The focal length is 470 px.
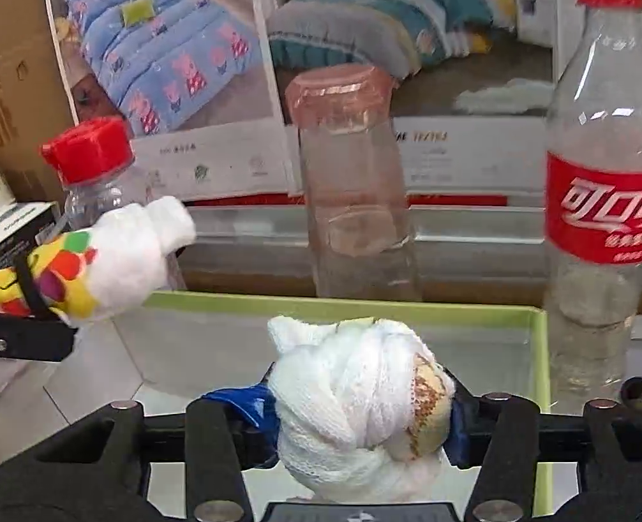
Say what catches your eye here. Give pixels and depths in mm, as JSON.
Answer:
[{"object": "green-rimmed box", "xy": [542, 384], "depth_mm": 165}]

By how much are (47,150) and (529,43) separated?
308mm

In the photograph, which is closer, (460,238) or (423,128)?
(460,238)

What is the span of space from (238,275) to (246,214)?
4.6cm

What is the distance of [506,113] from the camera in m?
0.288

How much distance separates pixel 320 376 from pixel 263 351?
0.524 feet

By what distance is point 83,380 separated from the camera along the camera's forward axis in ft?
0.895

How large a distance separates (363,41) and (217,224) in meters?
0.162

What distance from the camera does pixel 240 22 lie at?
0.299 metres

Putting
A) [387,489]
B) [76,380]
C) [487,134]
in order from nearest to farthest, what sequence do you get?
1. [387,489]
2. [76,380]
3. [487,134]

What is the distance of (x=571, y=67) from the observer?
0.549 ft

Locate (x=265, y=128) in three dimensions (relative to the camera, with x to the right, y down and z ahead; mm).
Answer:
(-42, -97, 340)

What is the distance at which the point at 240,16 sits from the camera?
297 millimetres

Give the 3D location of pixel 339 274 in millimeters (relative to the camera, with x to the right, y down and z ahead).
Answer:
(10, 7, 251)

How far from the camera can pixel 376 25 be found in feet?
0.918

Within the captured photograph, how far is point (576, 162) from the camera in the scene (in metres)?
0.169

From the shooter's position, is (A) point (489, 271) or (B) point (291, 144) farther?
(B) point (291, 144)

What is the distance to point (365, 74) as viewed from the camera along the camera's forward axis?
0.656 ft
